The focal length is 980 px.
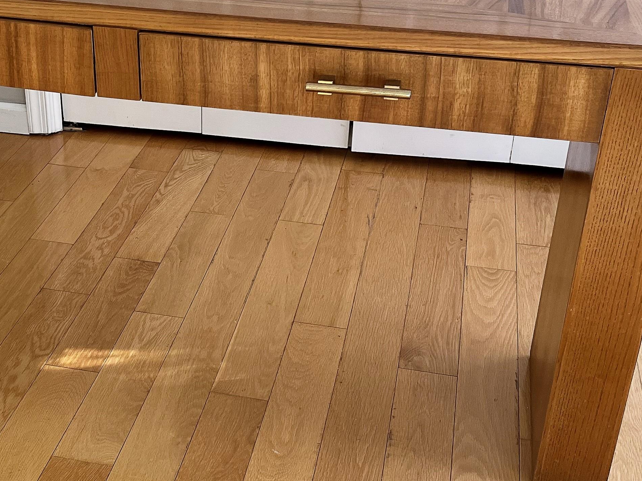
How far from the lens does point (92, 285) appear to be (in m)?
2.14

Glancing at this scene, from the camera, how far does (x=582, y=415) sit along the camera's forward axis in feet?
5.26

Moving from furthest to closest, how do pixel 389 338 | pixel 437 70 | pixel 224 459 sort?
pixel 389 338, pixel 224 459, pixel 437 70

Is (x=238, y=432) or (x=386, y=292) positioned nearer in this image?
(x=238, y=432)

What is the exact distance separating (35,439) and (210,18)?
802mm

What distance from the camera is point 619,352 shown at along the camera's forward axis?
1.54 m

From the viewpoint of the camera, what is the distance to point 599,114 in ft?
4.57

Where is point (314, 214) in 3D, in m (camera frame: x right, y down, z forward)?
(-0.02, -0.07, 2.50)

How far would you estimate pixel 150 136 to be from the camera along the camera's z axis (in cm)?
288

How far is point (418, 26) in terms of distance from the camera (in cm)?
141

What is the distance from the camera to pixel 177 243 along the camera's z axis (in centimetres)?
232

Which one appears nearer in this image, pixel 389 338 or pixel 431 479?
pixel 431 479

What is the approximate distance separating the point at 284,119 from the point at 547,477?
1.43 m

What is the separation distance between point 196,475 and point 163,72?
0.68m

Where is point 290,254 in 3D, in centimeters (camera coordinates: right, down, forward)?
(-7, 3, 231)

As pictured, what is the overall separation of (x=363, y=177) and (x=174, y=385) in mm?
1048

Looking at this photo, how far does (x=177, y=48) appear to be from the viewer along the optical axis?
1.45 meters

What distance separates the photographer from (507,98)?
140 cm

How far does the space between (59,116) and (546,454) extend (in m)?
1.80

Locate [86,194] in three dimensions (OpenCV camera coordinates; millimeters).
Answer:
(-621, -121, 2525)

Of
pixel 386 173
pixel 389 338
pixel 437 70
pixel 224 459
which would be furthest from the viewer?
pixel 386 173

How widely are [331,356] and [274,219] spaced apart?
1.90ft

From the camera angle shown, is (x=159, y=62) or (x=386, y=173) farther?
(x=386, y=173)
